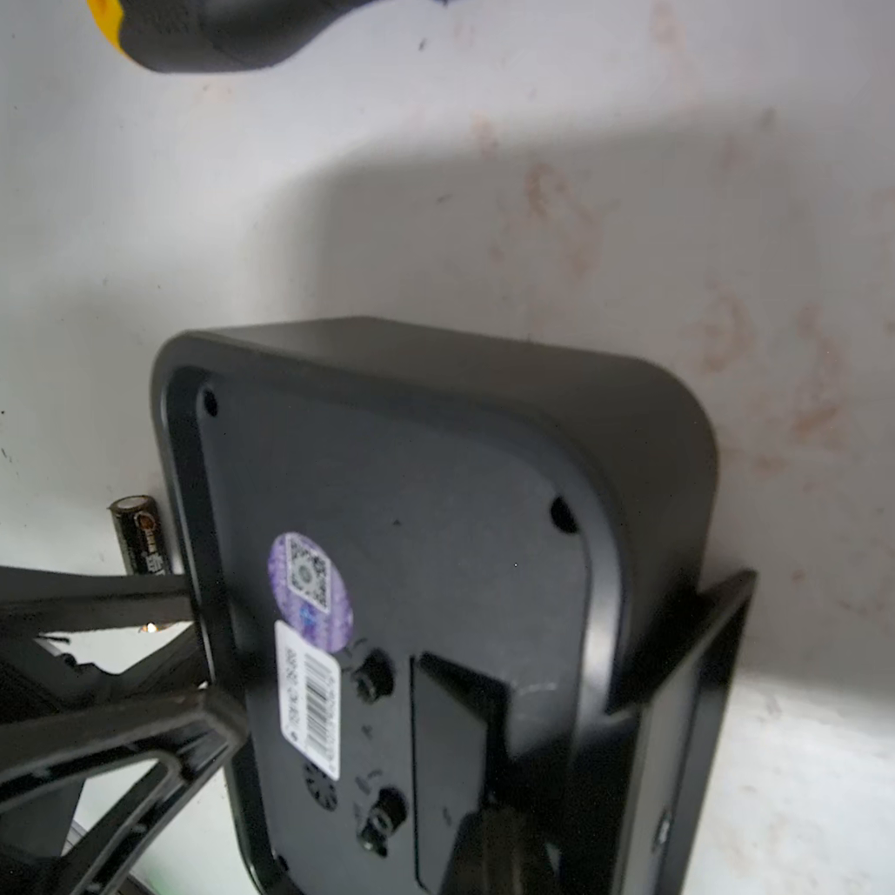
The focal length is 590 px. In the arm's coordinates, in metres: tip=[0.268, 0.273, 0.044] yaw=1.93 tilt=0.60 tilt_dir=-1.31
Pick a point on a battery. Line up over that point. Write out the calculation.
Battery: at (142, 538)
Where the gripper would land: (593, 704)
Gap right in the picture ≈ -0.168 m
Gap up in the picture ≈ -0.006 m, ignoring height (the point only appears above the landing spot because of the viewpoint)
Picture right, in the arm's axes = (cos(yaw), sin(yaw)) = (cos(1.93), sin(1.93)) = (-0.352, 0.936)
Picture up, in the arm's axes = (-sin(yaw), cos(yaw)) = (-0.936, -0.352)
Move = gap right · picture right + gap up · picture up = -0.168 · (-0.352, 0.936) + (-0.006) · (-0.936, -0.352) = (0.065, -0.155) m
Target = tip + move = (0.268, 0.273) + (0.065, -0.155) = (0.333, 0.118) m
Length of the move = √(0.065² + (-0.155)²) = 0.168 m
Already lined up (within 0.02 m)? 0.168 ≥ 0.02, so no
